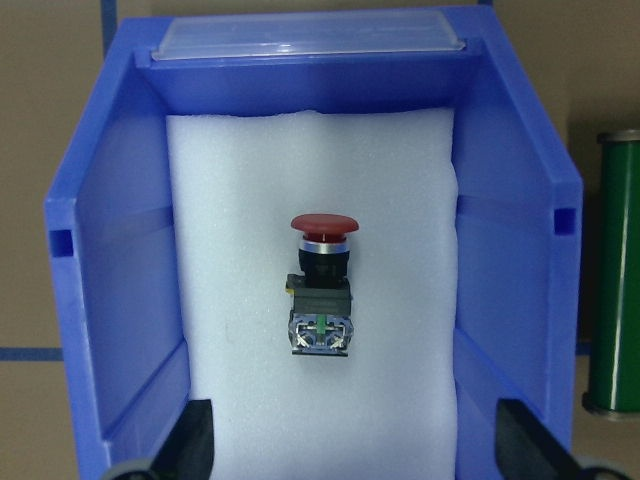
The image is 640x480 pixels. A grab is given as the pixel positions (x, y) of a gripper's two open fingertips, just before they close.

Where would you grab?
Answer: [[268, 280], [365, 281]]

